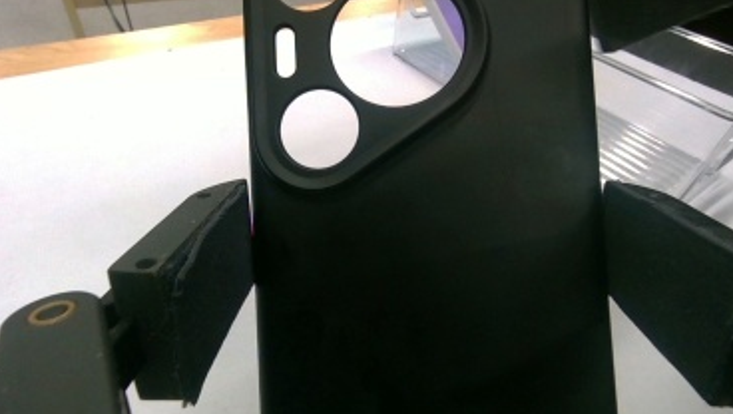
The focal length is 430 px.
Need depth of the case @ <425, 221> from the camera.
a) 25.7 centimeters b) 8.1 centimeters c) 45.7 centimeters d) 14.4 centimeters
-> b)
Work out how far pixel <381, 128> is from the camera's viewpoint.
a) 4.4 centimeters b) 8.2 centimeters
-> b)
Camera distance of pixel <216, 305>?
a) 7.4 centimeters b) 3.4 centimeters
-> a)
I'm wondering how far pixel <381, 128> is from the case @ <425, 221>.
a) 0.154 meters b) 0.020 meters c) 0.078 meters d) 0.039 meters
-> b)
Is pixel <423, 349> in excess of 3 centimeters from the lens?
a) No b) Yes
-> b)
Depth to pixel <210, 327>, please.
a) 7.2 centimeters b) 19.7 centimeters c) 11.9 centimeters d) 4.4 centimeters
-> a)
